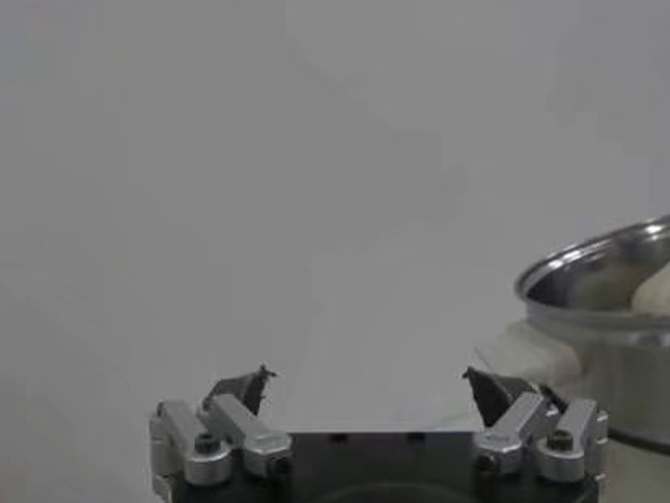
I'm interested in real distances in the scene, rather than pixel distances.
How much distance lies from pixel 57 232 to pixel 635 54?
2.375 ft

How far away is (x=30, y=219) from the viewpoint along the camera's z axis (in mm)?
612

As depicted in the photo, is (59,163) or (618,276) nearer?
(618,276)

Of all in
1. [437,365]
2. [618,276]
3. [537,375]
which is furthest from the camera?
[437,365]

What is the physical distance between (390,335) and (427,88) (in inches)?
11.91

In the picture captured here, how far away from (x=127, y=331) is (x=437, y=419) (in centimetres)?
40.4

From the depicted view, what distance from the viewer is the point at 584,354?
0.285 meters

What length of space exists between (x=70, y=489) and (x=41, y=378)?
0.480 ft

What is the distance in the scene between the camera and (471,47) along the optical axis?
632mm

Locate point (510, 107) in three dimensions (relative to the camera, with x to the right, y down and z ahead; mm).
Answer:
(212, -174, 644)

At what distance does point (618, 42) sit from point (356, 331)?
477 millimetres

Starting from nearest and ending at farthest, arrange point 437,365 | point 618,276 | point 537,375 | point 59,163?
point 537,375
point 618,276
point 59,163
point 437,365

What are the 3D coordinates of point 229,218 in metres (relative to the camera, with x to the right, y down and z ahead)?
(-0.124, -0.039, 0.633)

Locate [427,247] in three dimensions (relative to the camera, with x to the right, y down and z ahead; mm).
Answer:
(114, -5, 658)

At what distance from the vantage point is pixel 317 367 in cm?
66.6

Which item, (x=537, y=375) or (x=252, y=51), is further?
(x=252, y=51)

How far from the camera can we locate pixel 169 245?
63.0 centimetres

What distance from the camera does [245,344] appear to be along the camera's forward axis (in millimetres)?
654

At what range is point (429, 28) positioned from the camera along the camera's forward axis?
626 millimetres

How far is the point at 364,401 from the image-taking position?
26.71 inches

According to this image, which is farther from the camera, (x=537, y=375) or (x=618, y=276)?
(x=618, y=276)

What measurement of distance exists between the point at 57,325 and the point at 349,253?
0.356m

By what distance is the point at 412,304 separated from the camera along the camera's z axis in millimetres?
666
